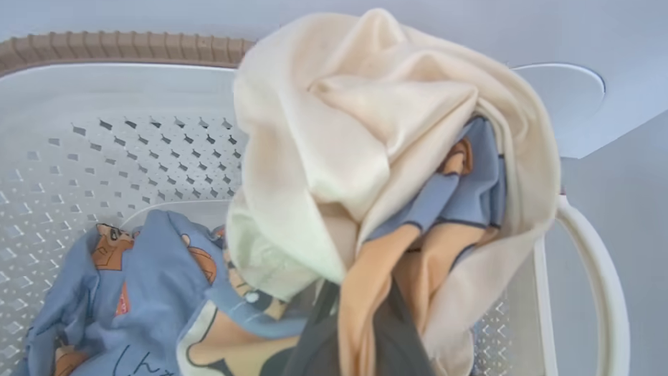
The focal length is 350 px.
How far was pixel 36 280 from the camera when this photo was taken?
0.210m

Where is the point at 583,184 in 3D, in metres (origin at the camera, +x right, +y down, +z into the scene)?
(0.247, -0.004, 0.324)

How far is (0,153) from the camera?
0.178 metres

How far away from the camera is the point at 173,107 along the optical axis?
19.0cm

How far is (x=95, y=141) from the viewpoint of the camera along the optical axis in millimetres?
204

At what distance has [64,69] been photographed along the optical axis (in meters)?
0.167

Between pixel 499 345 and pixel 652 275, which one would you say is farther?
pixel 652 275

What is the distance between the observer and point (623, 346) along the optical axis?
0.115 metres

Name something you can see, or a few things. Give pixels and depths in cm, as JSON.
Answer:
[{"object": "basket", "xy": [92, 44], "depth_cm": 17.2}]

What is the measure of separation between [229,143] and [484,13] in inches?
6.10

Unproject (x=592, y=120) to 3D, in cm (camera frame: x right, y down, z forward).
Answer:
(20.3, -5.4, 25.9)

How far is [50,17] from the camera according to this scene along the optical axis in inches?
6.71

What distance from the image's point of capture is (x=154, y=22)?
174 millimetres

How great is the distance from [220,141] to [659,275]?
0.405m

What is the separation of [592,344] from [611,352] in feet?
0.706

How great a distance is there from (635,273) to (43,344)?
45.8cm

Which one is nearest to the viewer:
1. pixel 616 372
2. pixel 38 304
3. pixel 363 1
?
pixel 616 372

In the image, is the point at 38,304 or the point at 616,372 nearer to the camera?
the point at 616,372
